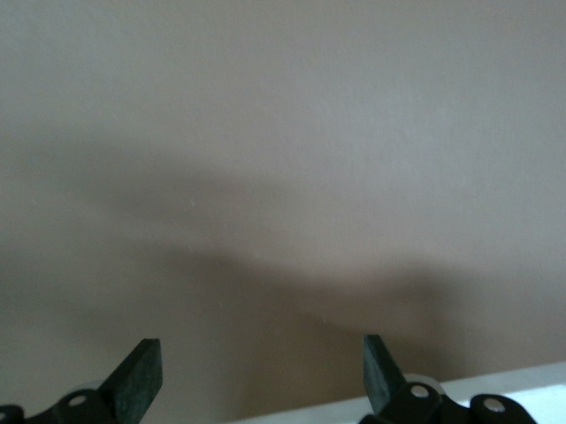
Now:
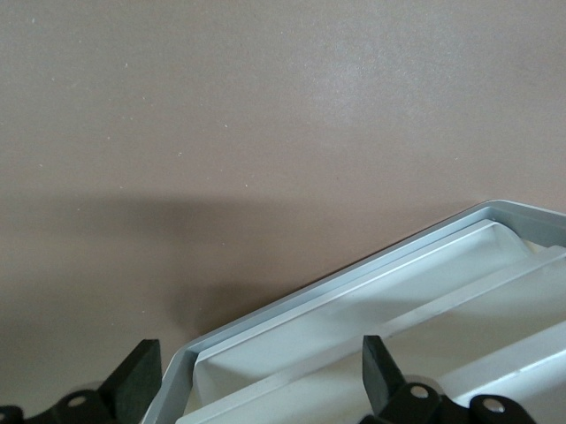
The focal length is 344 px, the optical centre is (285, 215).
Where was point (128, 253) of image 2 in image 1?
[199, 397]
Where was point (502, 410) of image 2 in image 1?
on the gripper
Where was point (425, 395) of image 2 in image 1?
on the gripper
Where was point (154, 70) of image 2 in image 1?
[276, 263]
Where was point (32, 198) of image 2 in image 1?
[130, 333]
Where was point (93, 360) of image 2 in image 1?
out of view
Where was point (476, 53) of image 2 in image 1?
[539, 316]
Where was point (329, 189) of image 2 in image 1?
hidden
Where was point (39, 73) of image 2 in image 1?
[177, 240]
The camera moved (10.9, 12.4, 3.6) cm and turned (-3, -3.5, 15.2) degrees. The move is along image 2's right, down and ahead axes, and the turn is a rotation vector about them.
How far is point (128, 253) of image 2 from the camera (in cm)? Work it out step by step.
In image 1: (199, 397)
Lens distortion: small
Without the rotation = (199, 397) rotated by (3, 3.5, -15.2) degrees = (269, 386)
Parallax in x = 269 - 128 = 141 px
Pixels from centre = 269 - 285 = -16 px
Depth = (focal length × move right - pixels from centre × move ahead) / parallax = (344 × 10.9 - (-16) × 3.6) / 141 = (3749.6 - (-57.6)) / 141 = 3807.2 / 141 = 27.0 cm
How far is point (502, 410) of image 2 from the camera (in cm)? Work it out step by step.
In image 1: it moves with the camera, so can't triangulate
Depth by eye ≈ 9.3 cm
